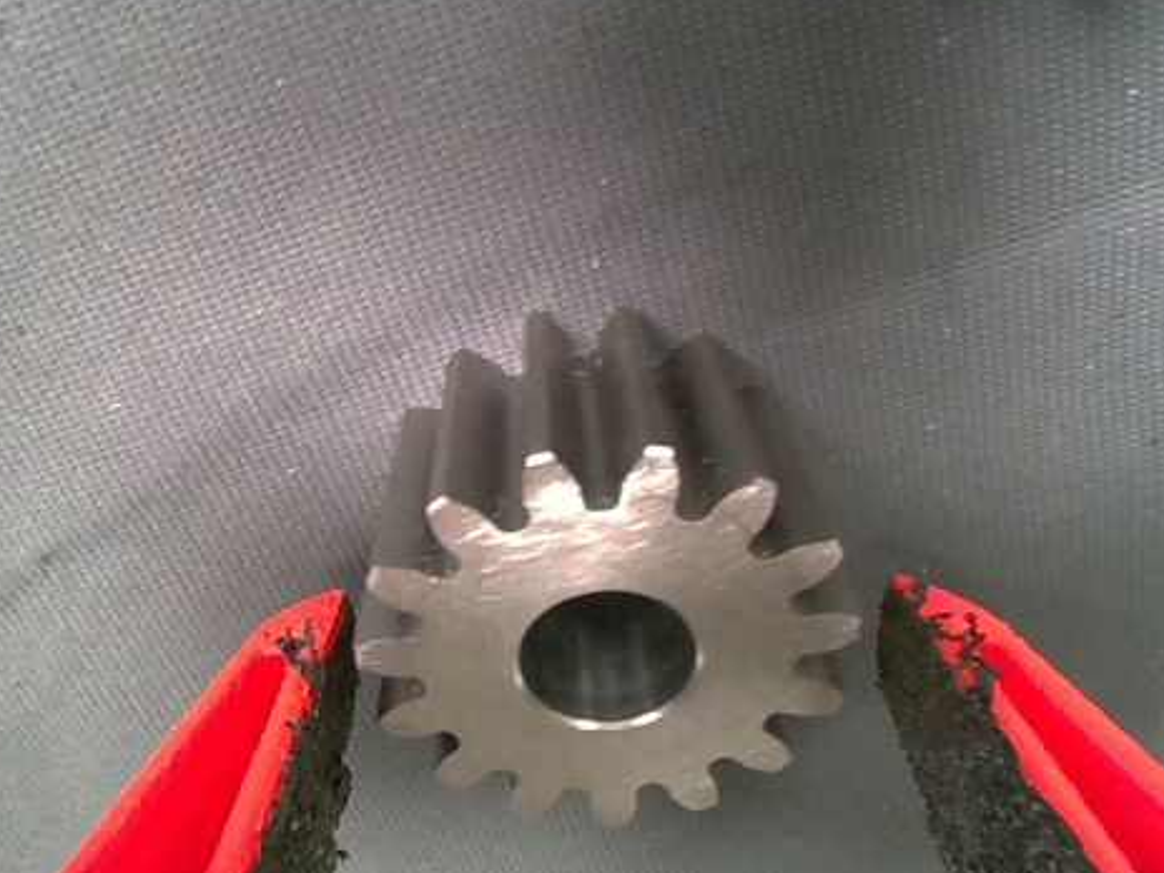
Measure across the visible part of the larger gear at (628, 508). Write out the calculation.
Real size ≈ 4.1 cm
Opposite edges: (582, 789), (657, 339)
Size in the image = √((657 − 582)² + (789 − 339)²) = 456 px
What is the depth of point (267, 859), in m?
0.07
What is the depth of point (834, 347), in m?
0.09
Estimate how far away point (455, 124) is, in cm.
8.2
